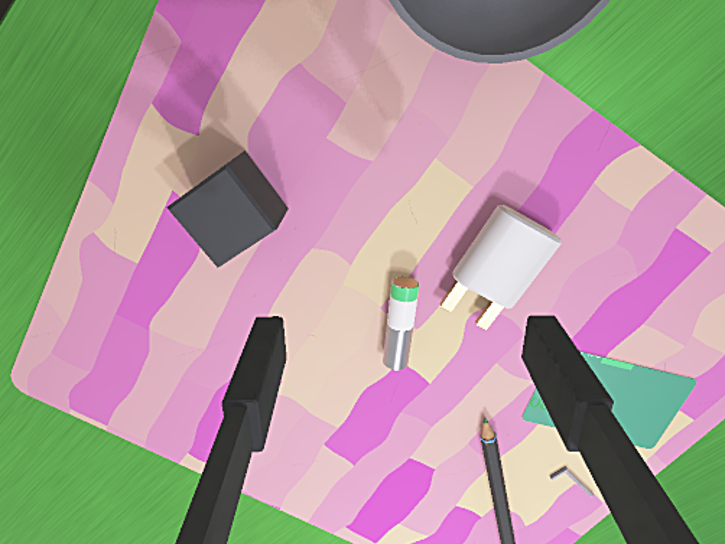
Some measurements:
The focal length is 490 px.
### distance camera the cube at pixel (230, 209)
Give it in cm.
Looks like 21.0 centimetres.

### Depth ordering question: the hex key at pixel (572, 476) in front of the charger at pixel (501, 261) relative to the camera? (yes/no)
no

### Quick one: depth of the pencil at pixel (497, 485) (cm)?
Approximately 30.5 centimetres.

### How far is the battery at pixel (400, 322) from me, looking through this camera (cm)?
25.3 centimetres, roughly.

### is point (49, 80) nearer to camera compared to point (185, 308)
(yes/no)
yes

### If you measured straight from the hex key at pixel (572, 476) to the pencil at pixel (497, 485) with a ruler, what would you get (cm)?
Looks like 4.9 centimetres.

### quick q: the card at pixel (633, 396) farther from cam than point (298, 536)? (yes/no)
no

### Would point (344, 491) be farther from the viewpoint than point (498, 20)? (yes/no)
yes

